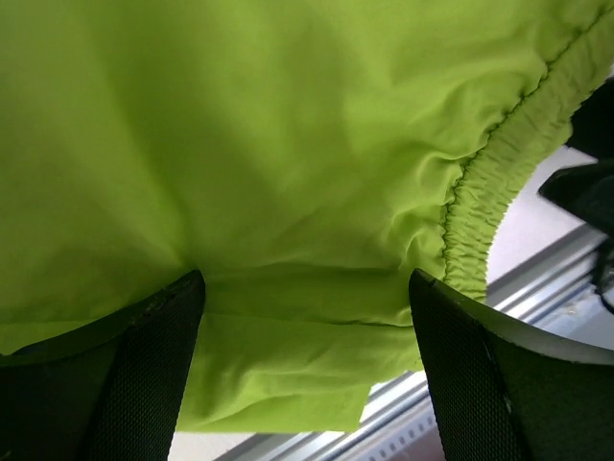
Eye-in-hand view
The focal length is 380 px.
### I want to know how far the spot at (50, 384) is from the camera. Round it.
6 cm

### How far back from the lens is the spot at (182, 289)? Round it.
12 cm

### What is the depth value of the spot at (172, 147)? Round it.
12 cm

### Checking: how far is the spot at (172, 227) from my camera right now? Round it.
13 cm

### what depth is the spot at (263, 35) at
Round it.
11 cm

